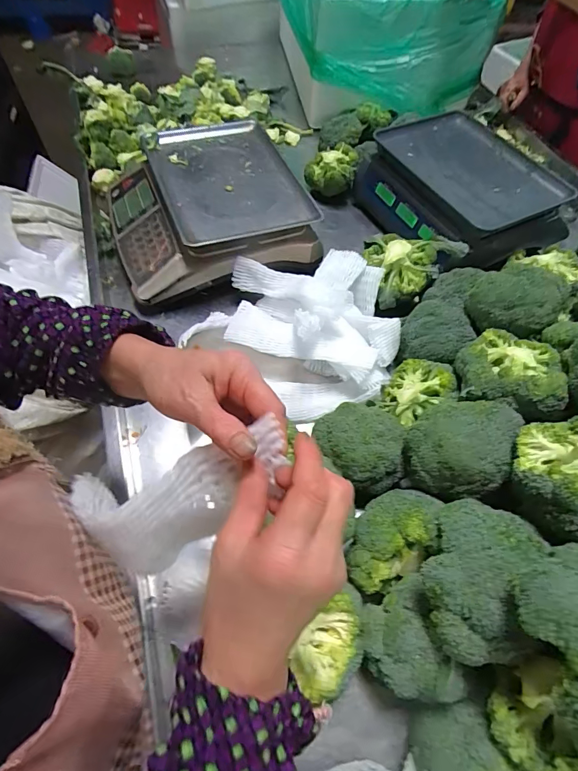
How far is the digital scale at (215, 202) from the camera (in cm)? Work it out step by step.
Edges: (119, 260), (318, 207)
Real size ~ 38.2 cm
Apparent size = sqrt((318 - 119)**2 + (260 - 207)**2) = 206 px
Focal length ~ 410 px
Distance from the camera = focal length * real size / apparent size = 410 * 38.2 / 206 = 76.0 cm
